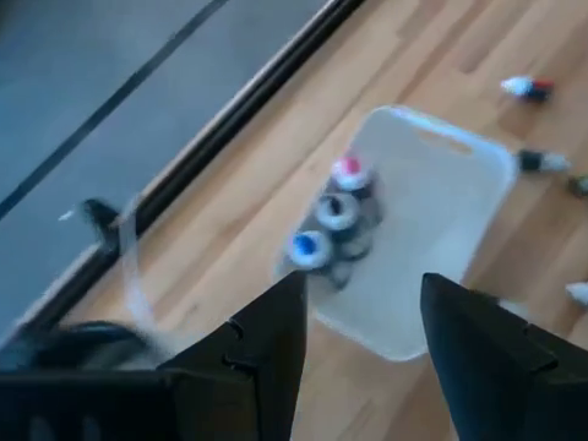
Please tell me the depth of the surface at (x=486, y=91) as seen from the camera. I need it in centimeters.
42.9 cm
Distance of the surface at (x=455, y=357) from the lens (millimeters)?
81 mm
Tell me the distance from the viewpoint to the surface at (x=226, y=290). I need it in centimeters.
42.7 cm
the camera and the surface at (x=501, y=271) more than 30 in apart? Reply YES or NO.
NO
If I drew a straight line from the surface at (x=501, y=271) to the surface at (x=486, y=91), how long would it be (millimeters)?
209 mm
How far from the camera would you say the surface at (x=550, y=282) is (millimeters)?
339 mm
